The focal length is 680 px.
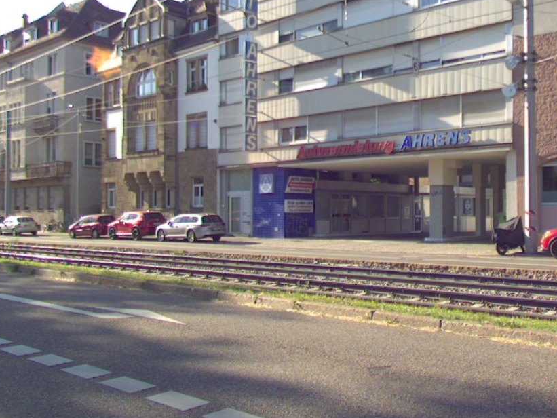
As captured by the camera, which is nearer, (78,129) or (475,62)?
(475,62)

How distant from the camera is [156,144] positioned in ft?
147

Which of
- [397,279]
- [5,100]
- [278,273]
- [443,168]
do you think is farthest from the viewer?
[5,100]

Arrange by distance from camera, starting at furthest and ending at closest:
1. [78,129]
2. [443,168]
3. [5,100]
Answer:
[5,100], [78,129], [443,168]

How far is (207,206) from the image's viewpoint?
4260cm

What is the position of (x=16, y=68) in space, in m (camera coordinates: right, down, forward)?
(-23.51, -12.32, 63.31)

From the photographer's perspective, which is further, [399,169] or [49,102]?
[49,102]

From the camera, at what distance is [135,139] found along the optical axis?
47.4 metres

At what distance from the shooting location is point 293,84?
3710cm

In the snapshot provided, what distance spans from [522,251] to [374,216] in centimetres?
1807

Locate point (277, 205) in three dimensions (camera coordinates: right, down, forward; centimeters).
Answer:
(-2, -20, 3802)

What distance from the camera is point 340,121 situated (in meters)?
34.5

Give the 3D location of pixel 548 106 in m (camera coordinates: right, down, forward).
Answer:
(10.84, -3.99, 26.24)

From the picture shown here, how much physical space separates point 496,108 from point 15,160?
46.2 metres

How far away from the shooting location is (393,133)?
105ft

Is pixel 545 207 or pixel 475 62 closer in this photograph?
pixel 545 207

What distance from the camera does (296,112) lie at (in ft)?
120

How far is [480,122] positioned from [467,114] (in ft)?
2.53

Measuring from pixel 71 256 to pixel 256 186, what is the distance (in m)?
15.7

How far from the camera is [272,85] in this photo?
38.3 m

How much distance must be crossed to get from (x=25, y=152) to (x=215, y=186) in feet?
83.6

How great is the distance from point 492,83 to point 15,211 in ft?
159

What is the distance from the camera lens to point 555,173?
92.6 feet
